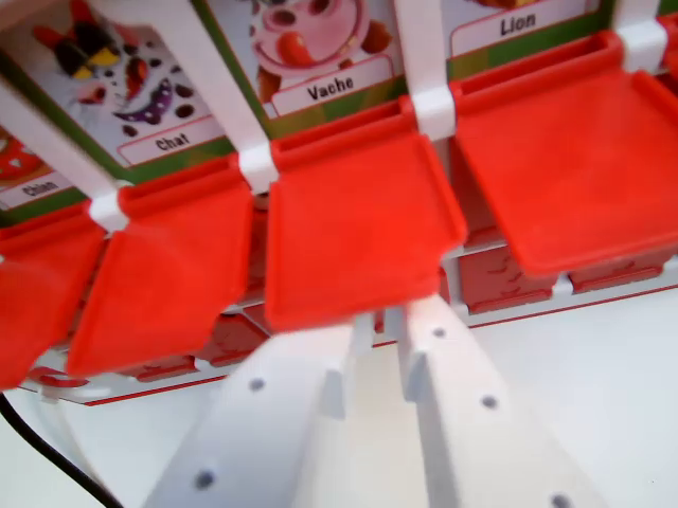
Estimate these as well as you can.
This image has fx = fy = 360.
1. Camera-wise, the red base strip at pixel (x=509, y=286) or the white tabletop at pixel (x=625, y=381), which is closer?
The red base strip.
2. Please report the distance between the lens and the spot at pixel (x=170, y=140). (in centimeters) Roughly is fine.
7cm.
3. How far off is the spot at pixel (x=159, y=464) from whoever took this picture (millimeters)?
168mm.
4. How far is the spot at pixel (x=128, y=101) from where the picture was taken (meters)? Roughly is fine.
0.06m.
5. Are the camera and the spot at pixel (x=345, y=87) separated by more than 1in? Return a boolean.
True
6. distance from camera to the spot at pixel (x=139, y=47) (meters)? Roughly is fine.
0.06m.
